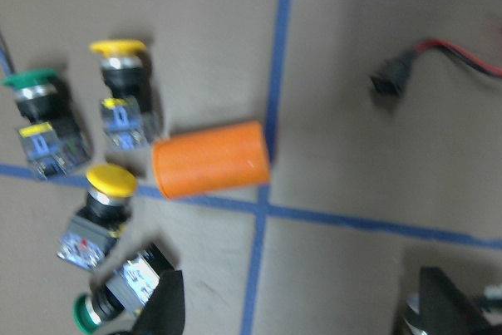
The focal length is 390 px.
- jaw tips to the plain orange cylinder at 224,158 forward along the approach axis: 0.12 meters
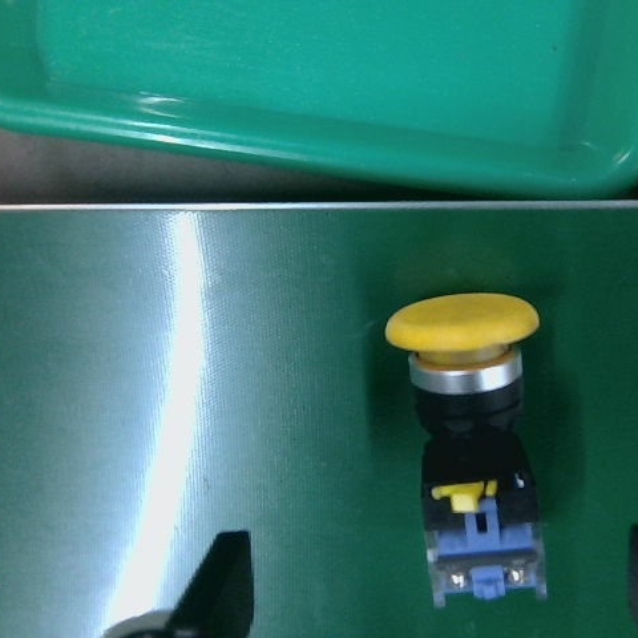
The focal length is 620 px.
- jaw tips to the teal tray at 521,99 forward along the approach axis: 0.08 meters
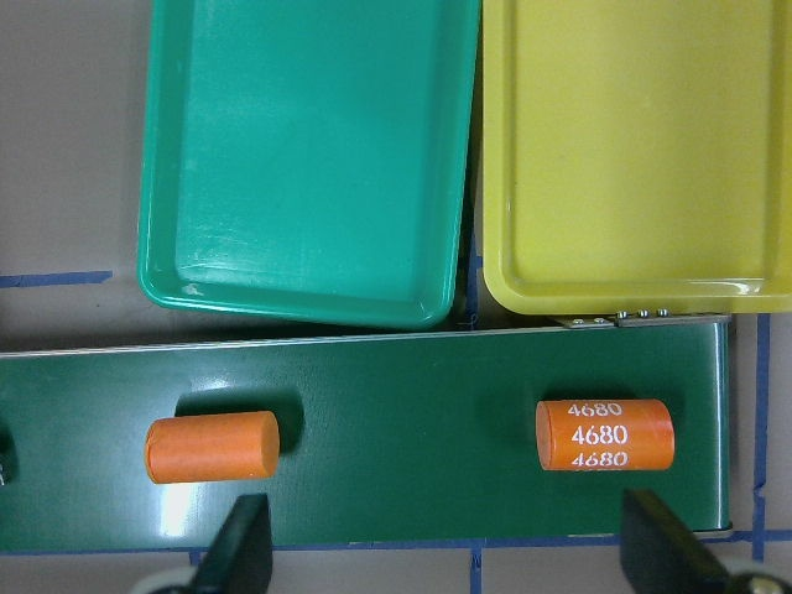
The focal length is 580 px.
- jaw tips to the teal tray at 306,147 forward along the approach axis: 0.33 meters
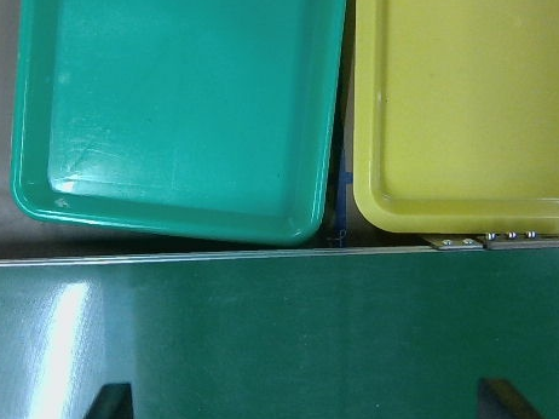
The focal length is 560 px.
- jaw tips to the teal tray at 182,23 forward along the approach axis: 0.32 meters
